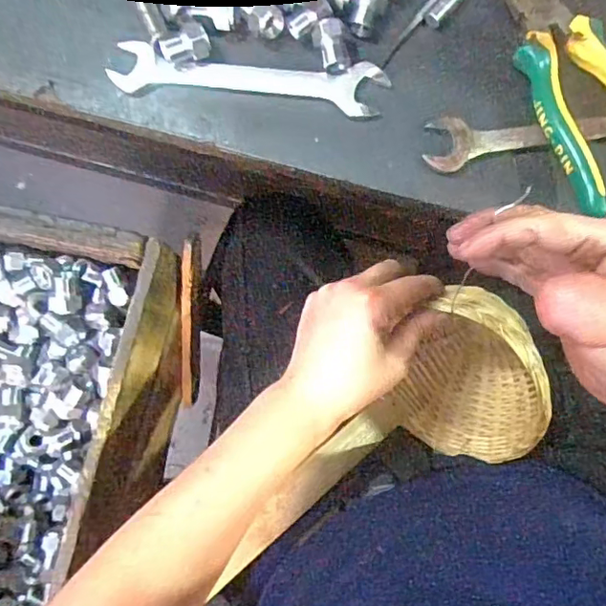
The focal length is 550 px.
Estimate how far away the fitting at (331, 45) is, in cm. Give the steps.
Edges: (324, 18), (336, 74)
Real size across the view ≈ 3.8 cm
Apparent size = √((336 - 324)² + (74 - 18)²) = 57 px
Distance = focal length × real size / apparent size = 550 × 3.8 / 57 = 36.7 cm
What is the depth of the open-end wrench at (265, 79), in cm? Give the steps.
Edges: (119, 49), (389, 79)
Real size across the view ≈ 18.2 cm
Apparent size = √((389 - 119)² + (79 - 49)²) = 272 px
Distance = focal length × real size / apparent size = 550 × 18.2 / 272 = 36.8 cm
